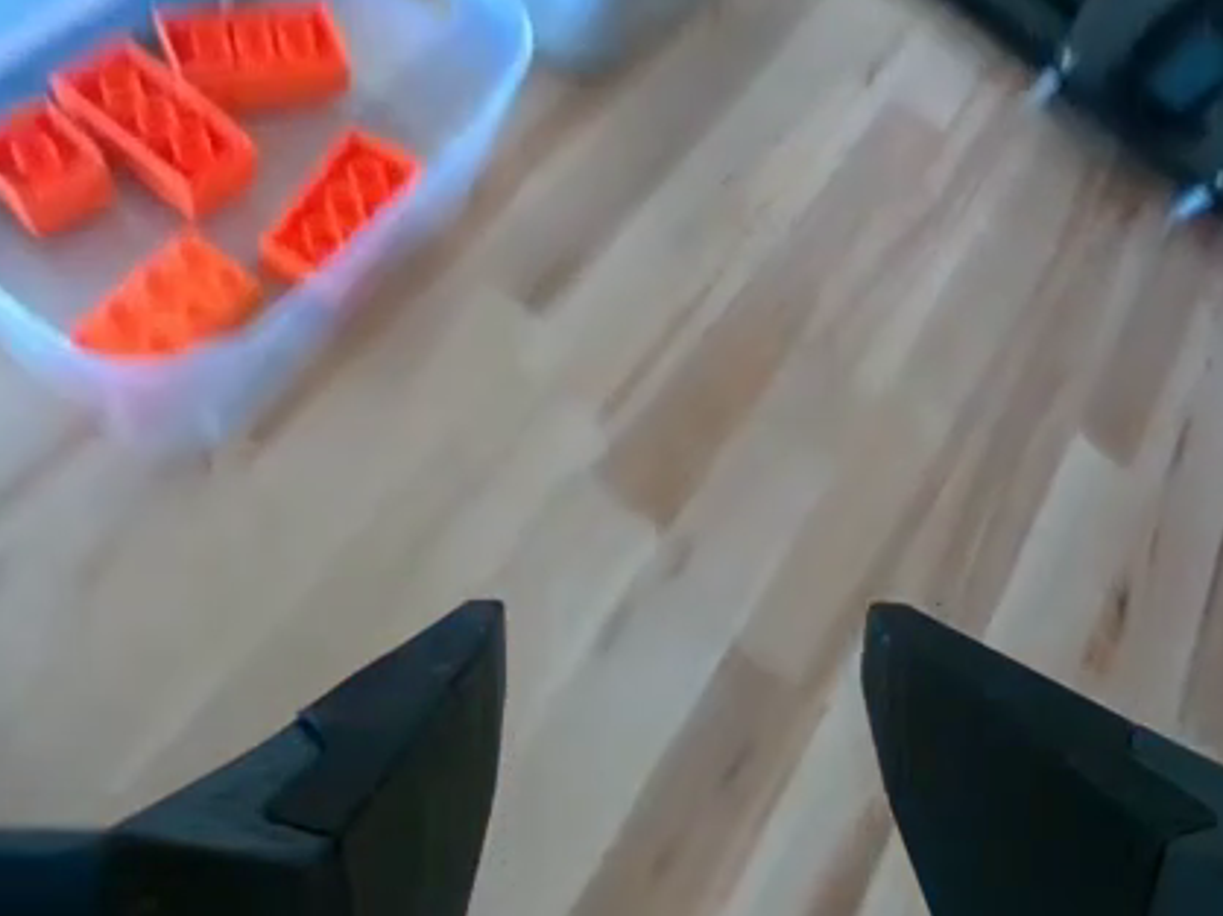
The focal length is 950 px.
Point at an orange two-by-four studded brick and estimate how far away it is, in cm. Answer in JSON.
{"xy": [177, 139], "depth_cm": 33.9}
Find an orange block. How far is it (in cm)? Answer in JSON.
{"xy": [370, 171], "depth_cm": 35.5}
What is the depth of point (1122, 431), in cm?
45.7
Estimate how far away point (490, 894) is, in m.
0.304
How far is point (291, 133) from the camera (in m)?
0.380
